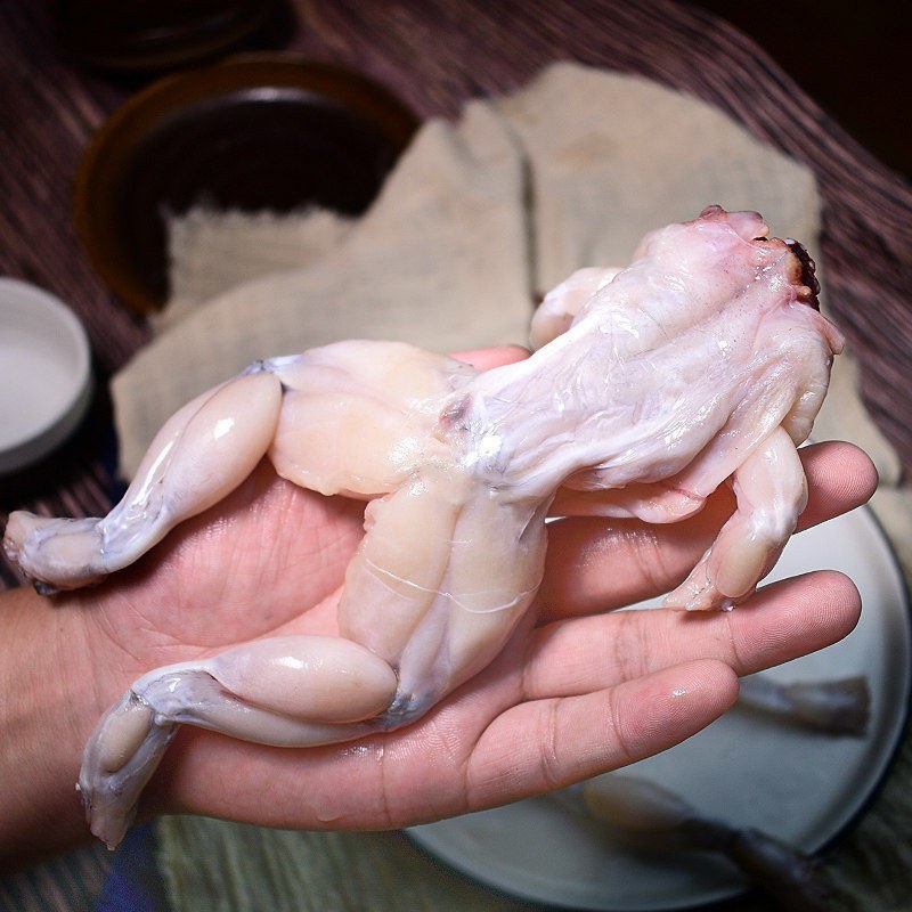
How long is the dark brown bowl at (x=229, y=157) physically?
approx. 13.0 centimeters
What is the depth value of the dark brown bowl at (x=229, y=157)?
approx. 60.1 centimeters
